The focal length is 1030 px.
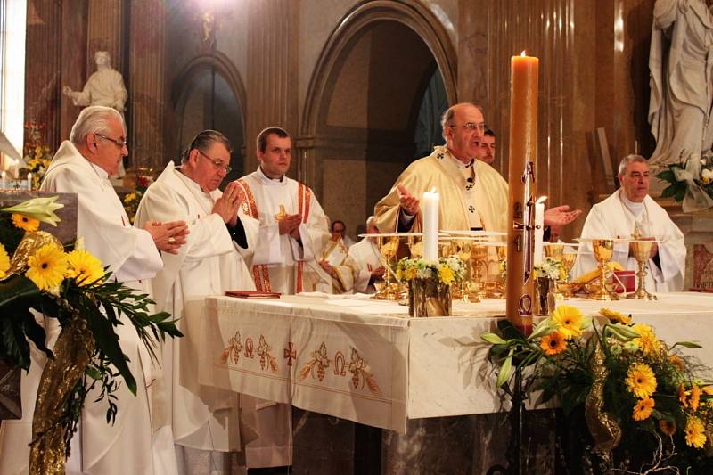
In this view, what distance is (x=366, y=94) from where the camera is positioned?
12594 millimetres

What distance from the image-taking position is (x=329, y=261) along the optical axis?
6.34 metres

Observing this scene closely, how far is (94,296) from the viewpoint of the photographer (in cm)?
254

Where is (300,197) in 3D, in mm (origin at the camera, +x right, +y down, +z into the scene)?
(-348, -251, 6445)

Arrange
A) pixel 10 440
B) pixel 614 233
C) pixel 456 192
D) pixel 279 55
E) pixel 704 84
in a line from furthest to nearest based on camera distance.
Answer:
1. pixel 279 55
2. pixel 704 84
3. pixel 614 233
4. pixel 456 192
5. pixel 10 440

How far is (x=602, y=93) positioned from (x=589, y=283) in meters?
4.66

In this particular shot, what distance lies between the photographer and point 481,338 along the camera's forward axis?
10.1 feet

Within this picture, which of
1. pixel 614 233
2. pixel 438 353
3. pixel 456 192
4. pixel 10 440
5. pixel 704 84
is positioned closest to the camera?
pixel 438 353

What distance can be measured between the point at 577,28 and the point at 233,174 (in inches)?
435

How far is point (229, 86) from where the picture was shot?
1602 cm

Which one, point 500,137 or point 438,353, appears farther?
point 500,137

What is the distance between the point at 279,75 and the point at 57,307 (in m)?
10.8

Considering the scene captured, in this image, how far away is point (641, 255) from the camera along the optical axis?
4.04 m

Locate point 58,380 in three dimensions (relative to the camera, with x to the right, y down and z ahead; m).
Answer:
(-0.78, 0.37, 2.70)

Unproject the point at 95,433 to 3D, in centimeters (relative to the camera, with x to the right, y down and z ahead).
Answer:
(-106, 79, 417)

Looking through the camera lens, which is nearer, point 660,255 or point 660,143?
point 660,255

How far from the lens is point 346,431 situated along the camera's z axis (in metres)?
3.97

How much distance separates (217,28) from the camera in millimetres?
15531

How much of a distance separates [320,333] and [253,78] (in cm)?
1068

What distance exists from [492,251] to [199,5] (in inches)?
513

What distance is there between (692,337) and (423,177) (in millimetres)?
1631

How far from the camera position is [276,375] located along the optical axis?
3621 mm

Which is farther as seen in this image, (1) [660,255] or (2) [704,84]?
(2) [704,84]
